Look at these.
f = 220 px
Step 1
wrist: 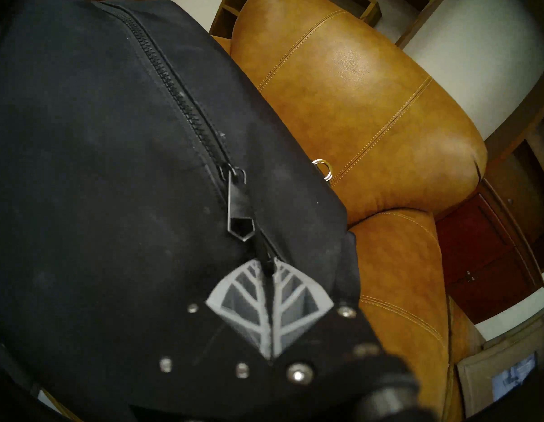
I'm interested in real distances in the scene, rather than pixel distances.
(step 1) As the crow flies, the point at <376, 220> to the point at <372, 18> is 1219 mm.
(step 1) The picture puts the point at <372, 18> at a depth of 997 mm.
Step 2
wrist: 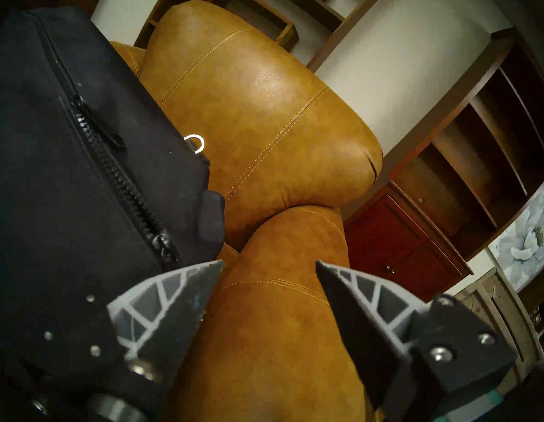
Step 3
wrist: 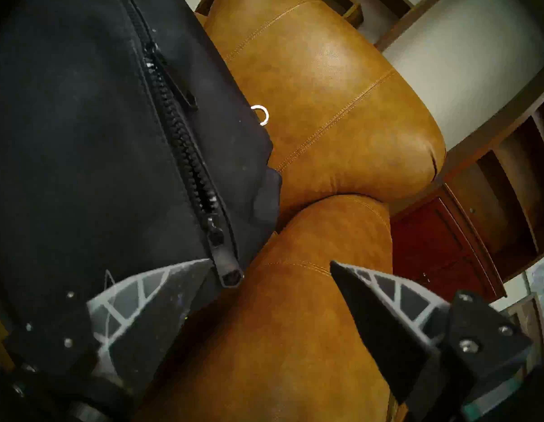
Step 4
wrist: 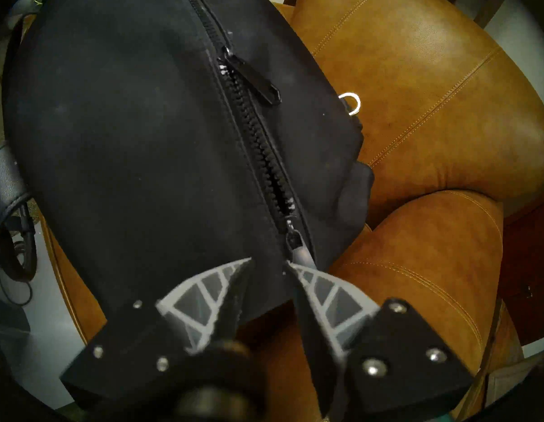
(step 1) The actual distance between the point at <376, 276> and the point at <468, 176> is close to 380 mm.
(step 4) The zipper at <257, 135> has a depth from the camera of 122 mm.
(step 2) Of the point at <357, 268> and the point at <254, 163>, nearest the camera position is the point at <254, 163>.
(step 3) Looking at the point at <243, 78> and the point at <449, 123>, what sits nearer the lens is the point at <243, 78>.
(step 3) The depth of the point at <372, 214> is 517 mm.
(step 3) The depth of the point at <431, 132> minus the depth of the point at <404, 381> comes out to 439 mm.
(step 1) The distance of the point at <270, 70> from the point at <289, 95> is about 80 mm.
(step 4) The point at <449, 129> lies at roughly 373 mm from the camera.
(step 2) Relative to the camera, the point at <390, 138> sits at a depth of 1430 mm.
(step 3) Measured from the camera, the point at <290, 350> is 212 mm away.
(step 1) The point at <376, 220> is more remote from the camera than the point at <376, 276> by 151 mm.
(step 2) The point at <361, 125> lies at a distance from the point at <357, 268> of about 1094 mm.
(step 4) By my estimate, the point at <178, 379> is 48 mm from the camera.
